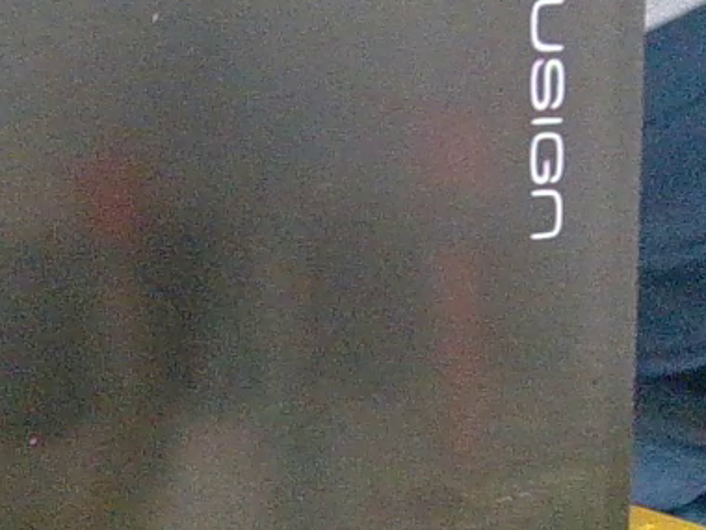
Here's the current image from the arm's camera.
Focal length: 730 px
the surface at 465,229 distance from lens	65 mm
the surface at 58,39 camera distance	56 mm
the surface at 588,170 distance from lens	67 mm
the surface at 58,39 distance from the surface at 6,480	38 mm
Distance (the surface at 342,491, the surface at 588,170)	37 mm
